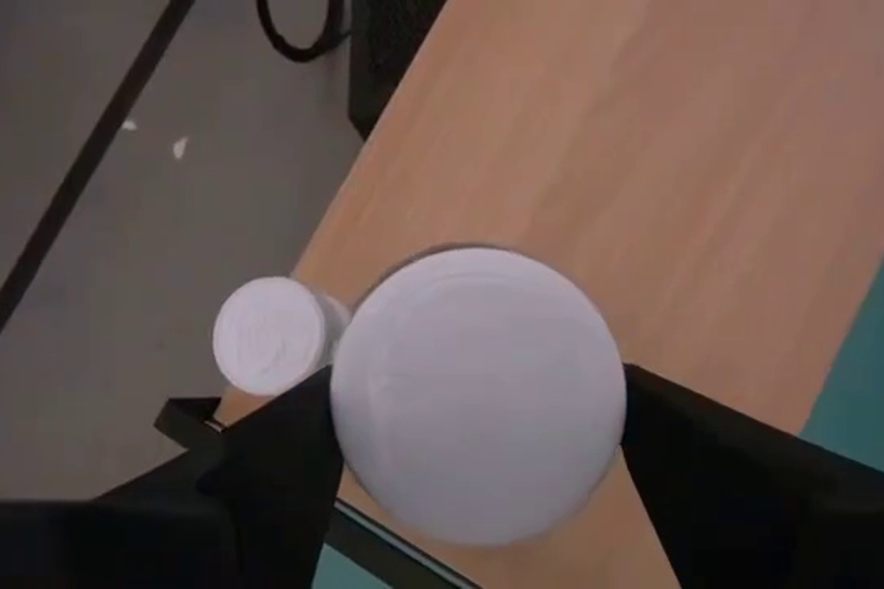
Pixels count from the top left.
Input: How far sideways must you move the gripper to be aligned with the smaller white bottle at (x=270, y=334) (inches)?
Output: left by 2in
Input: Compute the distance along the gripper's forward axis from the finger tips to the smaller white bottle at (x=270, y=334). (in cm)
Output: 3cm
